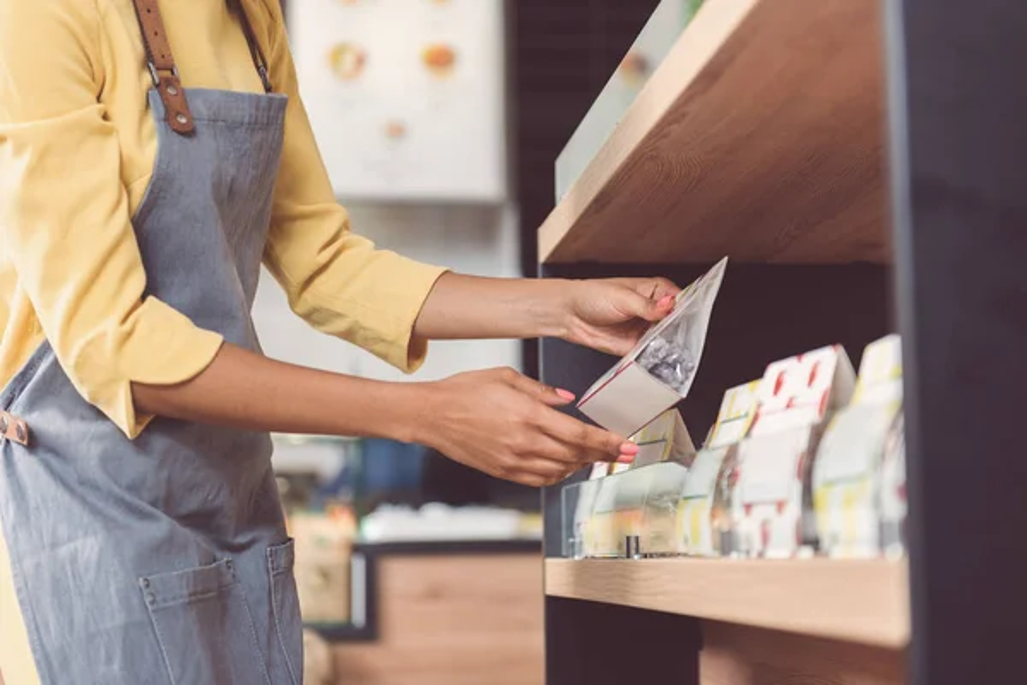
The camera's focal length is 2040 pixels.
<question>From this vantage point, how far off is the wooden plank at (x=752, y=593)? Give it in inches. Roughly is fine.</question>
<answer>64</answer>
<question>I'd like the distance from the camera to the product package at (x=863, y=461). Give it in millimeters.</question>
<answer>1462</answer>
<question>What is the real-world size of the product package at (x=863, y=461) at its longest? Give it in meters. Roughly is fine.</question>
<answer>0.16</answer>
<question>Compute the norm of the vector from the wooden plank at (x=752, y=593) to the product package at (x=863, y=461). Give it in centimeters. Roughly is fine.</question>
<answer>20</answer>
